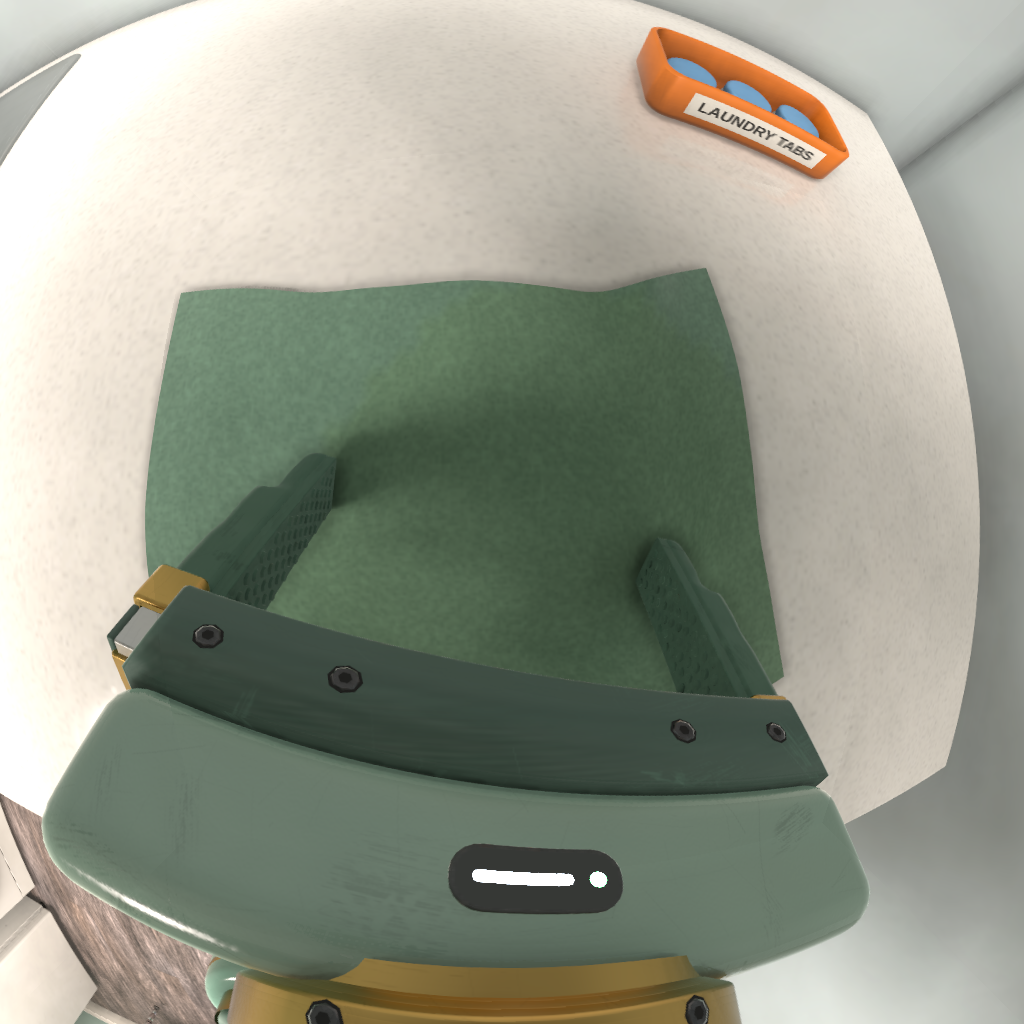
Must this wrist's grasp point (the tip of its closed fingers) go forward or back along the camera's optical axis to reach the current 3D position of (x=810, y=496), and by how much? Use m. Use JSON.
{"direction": "forward", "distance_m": 0.032}

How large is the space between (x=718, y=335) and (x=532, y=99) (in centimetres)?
16.4

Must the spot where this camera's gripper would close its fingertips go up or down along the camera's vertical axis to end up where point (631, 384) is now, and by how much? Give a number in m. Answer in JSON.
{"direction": "up", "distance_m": 0.053}

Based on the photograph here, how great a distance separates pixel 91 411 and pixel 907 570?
1.394ft

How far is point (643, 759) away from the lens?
56mm

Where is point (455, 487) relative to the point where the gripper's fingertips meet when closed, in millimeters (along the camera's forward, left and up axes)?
(4, 14, 12)

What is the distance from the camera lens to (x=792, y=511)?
0.183 meters

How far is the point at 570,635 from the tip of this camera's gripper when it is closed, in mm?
49

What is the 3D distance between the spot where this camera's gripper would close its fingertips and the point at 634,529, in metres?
0.053

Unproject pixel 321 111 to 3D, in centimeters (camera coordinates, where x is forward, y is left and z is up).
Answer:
(15.8, 9.8, 20.6)

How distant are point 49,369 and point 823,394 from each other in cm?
38.4

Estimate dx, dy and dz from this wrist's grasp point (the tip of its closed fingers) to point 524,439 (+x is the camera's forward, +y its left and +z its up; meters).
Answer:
(0.008, -0.010, 0.029)

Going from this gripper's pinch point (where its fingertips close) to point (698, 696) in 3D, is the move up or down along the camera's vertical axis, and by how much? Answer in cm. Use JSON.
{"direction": "down", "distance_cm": 2.8}

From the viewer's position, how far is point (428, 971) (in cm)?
2.4

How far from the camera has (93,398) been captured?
13.7 centimetres

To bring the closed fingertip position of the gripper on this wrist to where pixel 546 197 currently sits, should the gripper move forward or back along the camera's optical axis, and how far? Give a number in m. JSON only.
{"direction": "forward", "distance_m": 0.020}

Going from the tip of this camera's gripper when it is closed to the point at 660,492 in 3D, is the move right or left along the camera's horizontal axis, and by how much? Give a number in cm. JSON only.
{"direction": "right", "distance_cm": 6.2}

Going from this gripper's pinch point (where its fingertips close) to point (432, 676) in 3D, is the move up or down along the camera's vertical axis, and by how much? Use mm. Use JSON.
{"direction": "down", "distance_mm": 19}

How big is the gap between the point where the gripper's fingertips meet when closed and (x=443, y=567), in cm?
2.3

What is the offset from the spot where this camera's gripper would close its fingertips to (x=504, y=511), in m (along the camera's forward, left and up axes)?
(0.006, -0.003, 0.004)
